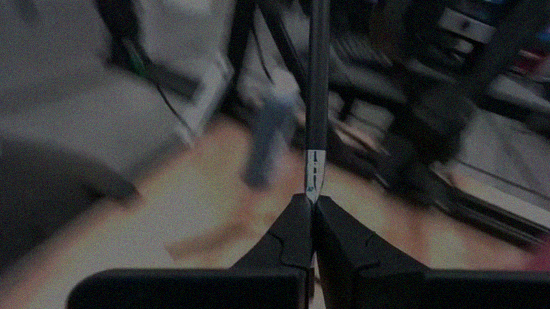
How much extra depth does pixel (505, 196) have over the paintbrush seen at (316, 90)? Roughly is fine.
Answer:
The gap is 51 centimetres.
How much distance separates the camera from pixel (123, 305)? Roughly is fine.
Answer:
Somewhere near 4 centimetres.
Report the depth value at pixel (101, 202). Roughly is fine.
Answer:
Its depth is about 36 centimetres.
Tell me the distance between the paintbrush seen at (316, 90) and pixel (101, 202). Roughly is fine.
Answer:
The distance is about 34 centimetres.
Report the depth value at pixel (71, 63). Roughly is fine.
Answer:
Its depth is about 226 centimetres.
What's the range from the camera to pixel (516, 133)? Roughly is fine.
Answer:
Its depth is about 367 centimetres.
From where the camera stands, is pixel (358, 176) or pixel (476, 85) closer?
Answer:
Looks like pixel (476, 85).
